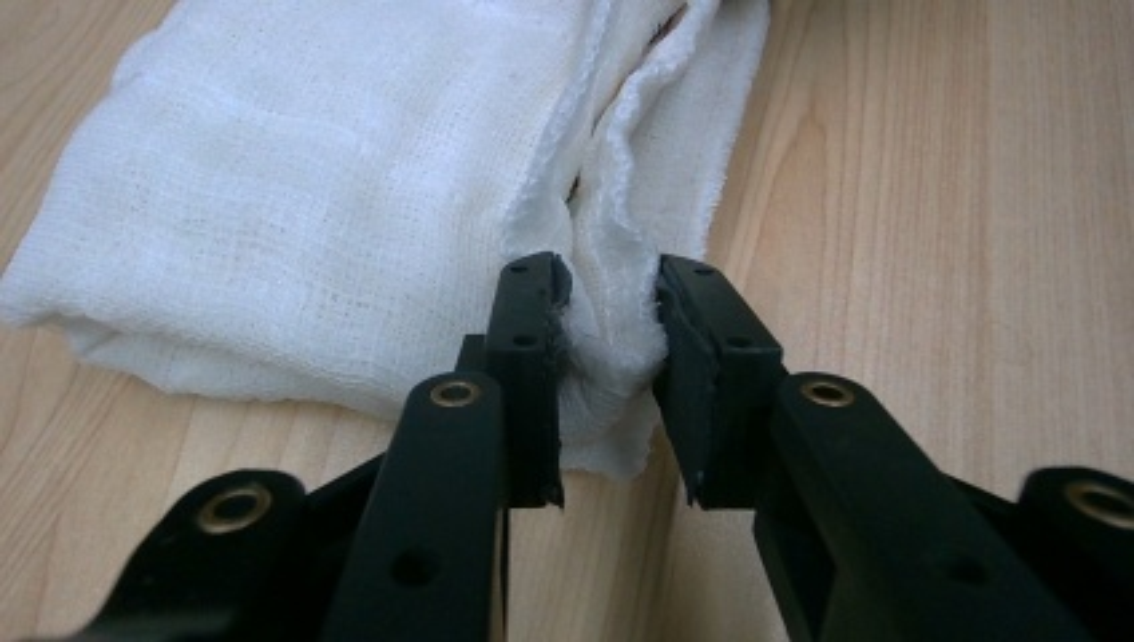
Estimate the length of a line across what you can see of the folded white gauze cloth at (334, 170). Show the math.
True size: about 12.2 cm
Edge pixels: (84, 121), (703, 242)
Apparent size = sqrt((703 - 84)^2 + (242 - 121)^2) = 631 px
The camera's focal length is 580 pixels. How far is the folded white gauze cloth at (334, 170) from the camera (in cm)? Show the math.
Depth = focal length * true size / apparent size = 580 * 12.2 / 631 = 11.2 cm
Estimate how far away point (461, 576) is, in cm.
4.9
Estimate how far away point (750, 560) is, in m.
0.104
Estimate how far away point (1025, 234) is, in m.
0.124
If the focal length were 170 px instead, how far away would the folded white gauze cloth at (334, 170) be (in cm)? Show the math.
Depth = focal length * true size / apparent size = 170 * 12.2 / 631 = 3.3 cm
